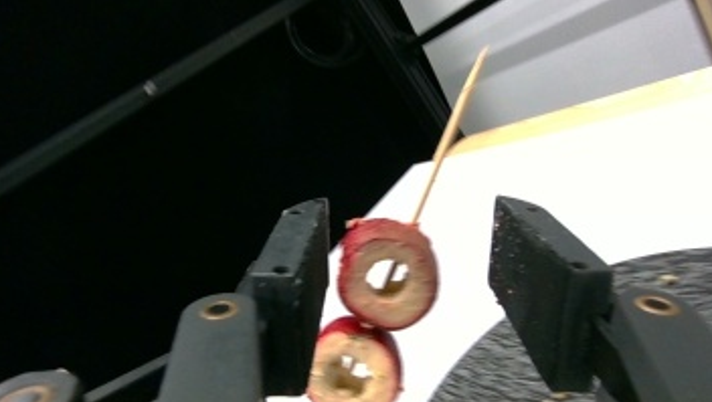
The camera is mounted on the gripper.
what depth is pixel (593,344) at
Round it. 7 centimetres
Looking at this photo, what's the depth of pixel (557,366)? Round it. 7 centimetres
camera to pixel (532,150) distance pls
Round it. 42 centimetres
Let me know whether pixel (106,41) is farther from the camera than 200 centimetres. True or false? False
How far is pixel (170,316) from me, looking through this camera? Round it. 118 centimetres
